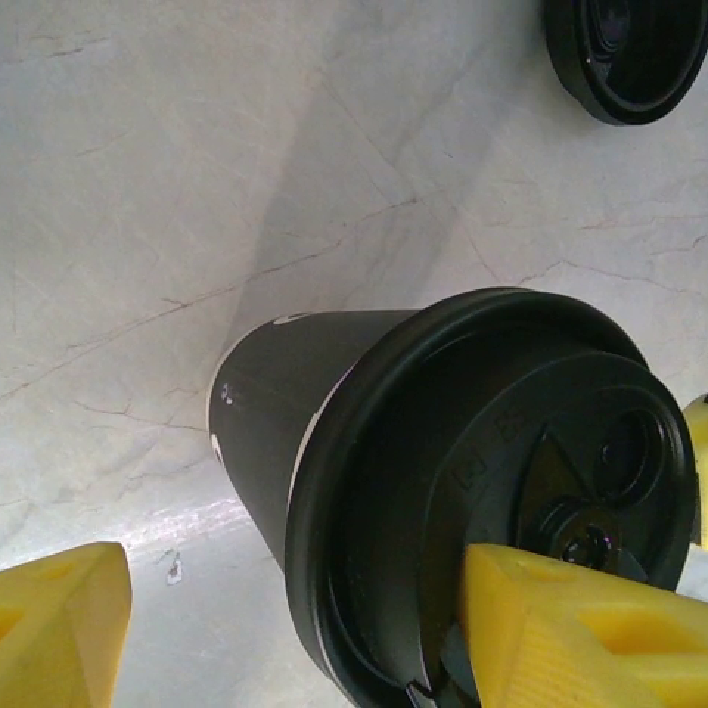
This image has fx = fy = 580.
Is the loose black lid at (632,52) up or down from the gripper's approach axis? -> up
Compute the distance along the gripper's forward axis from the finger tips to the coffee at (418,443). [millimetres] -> 10
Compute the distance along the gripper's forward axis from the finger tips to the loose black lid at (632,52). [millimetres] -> 205
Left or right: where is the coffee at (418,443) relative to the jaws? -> right
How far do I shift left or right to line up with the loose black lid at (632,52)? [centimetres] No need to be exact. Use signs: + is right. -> 14
